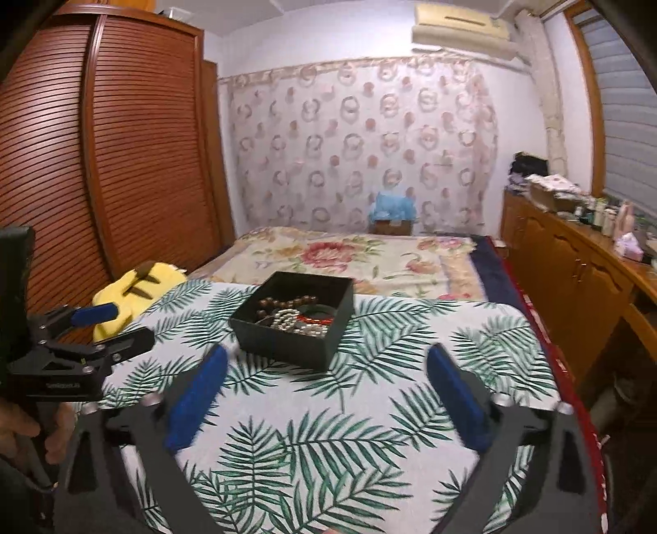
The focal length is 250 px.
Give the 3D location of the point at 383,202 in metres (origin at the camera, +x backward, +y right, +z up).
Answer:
(-2.006, 0.471, 0.624)

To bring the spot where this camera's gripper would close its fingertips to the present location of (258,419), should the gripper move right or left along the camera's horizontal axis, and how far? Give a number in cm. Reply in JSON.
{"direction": "left", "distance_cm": 7.2}

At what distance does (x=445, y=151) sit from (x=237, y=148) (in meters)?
1.834

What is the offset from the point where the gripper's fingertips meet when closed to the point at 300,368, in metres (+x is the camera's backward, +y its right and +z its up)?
(-0.161, -0.033, -0.073)

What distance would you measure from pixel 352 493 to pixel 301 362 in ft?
0.536

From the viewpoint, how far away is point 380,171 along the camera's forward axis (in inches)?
75.76

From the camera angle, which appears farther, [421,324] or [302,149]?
[302,149]

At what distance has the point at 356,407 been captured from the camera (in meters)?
0.236

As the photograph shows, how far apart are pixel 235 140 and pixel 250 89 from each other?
1.701 ft

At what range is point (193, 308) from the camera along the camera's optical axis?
16.58 inches

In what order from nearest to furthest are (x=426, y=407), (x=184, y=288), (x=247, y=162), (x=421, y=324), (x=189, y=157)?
(x=426, y=407)
(x=421, y=324)
(x=184, y=288)
(x=189, y=157)
(x=247, y=162)

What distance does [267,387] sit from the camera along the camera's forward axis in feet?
0.873

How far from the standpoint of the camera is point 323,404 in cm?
24.2

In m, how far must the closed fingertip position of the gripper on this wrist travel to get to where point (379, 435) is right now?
0.144

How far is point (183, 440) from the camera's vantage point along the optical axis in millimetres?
64

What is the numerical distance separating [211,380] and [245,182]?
241.1 centimetres

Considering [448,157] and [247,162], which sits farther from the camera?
[247,162]

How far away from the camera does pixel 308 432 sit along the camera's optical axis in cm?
21.3

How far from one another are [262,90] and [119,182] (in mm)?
1673

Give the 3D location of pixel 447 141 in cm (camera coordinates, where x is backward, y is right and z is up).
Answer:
(-163.5, 95.9, 108.3)

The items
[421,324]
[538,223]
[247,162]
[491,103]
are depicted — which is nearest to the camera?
[421,324]

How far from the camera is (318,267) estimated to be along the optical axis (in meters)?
1.158

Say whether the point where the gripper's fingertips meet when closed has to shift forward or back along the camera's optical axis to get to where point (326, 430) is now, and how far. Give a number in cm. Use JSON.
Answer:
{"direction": "forward", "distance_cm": 8.5}

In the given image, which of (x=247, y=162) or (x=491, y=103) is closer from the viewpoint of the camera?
(x=491, y=103)

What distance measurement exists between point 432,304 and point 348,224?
1888 millimetres

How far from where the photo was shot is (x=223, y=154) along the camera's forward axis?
2041mm

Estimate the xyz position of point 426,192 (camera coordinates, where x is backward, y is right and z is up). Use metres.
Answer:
(-1.897, 0.821, 0.702)
